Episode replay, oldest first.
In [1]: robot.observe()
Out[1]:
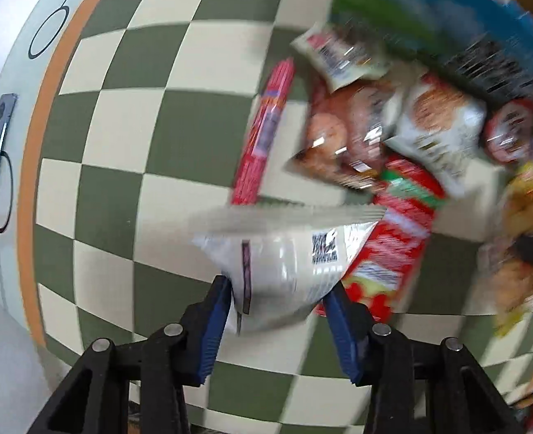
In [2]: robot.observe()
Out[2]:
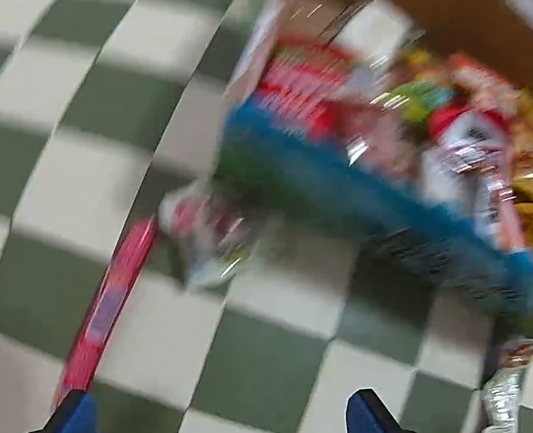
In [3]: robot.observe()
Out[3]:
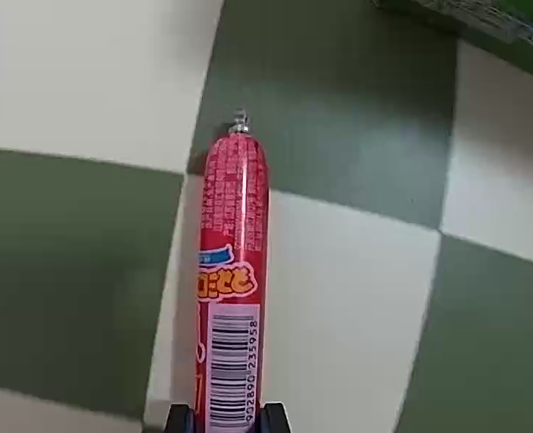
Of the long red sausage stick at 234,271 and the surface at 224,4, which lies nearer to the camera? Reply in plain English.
Between the long red sausage stick at 234,271 and the surface at 224,4, the one more in the foreground is the long red sausage stick at 234,271.
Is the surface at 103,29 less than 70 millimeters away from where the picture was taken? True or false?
false
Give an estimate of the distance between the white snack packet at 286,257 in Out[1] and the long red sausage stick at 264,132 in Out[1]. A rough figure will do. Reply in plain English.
The distance of the white snack packet at 286,257 in Out[1] from the long red sausage stick at 264,132 in Out[1] is about 104 millimeters.
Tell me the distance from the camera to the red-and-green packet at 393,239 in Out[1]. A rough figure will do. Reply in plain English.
The picture puts the red-and-green packet at 393,239 in Out[1] at a depth of 175 millimeters.
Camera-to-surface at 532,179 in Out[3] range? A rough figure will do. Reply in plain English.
The distance between the lens and the surface at 532,179 in Out[3] is 142 millimeters.
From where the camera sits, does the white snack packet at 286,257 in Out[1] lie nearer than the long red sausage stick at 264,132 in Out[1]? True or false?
true
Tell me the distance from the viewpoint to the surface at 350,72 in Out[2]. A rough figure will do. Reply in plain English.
Relative to the camera, the surface at 350,72 in Out[2] sits at a depth of 274 millimeters.
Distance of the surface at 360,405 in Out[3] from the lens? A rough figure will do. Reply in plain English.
Seen from the camera, the surface at 360,405 in Out[3] lies at a depth of 131 millimeters.
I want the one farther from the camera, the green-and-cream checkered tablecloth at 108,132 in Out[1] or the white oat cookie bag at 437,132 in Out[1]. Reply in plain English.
Comparing the green-and-cream checkered tablecloth at 108,132 in Out[1] with the white oat cookie bag at 437,132 in Out[1], the object at greater depth is the green-and-cream checkered tablecloth.
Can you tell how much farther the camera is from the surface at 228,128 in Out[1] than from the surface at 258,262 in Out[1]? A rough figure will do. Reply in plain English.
Seen from the camera, the surface at 228,128 in Out[1] lies further off than the surface at 258,262 in Out[1] by about 84 millimeters.
